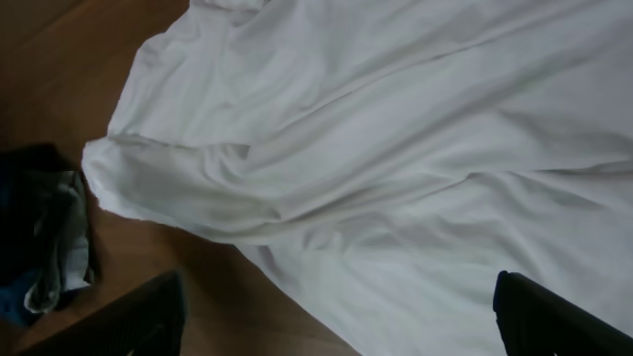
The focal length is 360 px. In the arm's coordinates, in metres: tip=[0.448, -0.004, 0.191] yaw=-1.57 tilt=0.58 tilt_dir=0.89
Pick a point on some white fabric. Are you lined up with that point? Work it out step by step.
White fabric: at (418, 123)
Spot straight below the gripper: (470, 185)
Gap right in the picture ~ -0.042 m
Gap up in the picture ~ 0.047 m
Picture right, in the arm's axes = (cos(yaw), sin(yaw)) = (cos(-1.57), sin(-1.57)) = (0.001, -1.000)
Picture up, in the arm's axes = (-sin(yaw), cos(yaw)) = (1.000, 0.001)
Move = gap right * picture right + gap up * picture up = -0.042 * (0.001, -1.000) + 0.047 * (1.000, 0.001) = (0.047, 0.042) m
Target = tip + move = (0.448, -0.004) + (0.047, 0.042) = (0.495, 0.038) m
Length of the move = sqrt(0.047**2 + 0.042**2) = 0.063 m
Lined up (within 0.02 m)? 0.063 >= 0.02, so no
